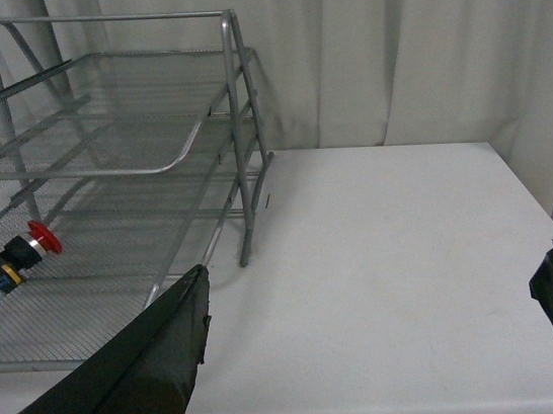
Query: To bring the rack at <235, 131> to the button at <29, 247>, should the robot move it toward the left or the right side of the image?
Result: left
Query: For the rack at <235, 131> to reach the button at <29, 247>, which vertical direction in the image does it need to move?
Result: down
